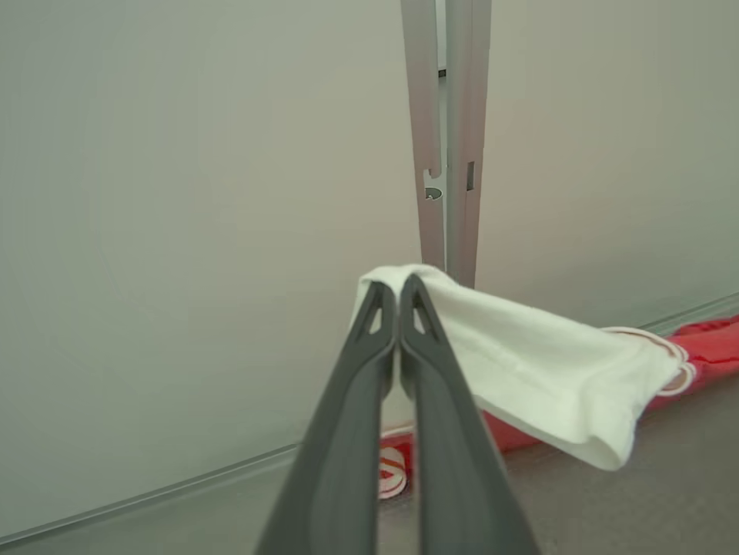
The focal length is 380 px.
Estimate the camera's range to the surface at [33, 96]. Reply in plain English.

26.8 cm or so.

Let me know whether the surface at [586, 531] is farther from the camera than 10 cm. Write 1 for yes and 0 for no.

1

Work out whether the surface at [250, 45] or the surface at [481, 213] is the more distant one. Reply in plain English.

That would be the surface at [481, 213].

Let me know the depth of the surface at [554, 241]. Reply in plain English.

That's 46.0 cm.

Tell me the distance between the camera and the surface at [88, 45]. Reply in plain English.

Around 25.7 cm.

Less than 20 cm between the lens and the surface at [38, 70]? Write 1 for yes and 0 for no.

0

